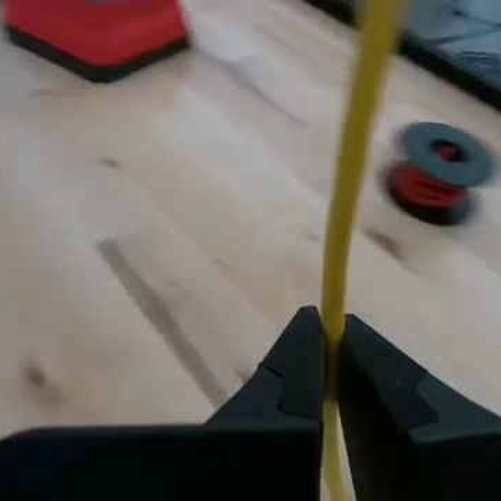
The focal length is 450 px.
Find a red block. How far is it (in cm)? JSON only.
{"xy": [105, 36], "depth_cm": 32.1}
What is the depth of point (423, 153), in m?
0.278
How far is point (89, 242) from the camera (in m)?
0.232
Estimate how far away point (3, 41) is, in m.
0.353
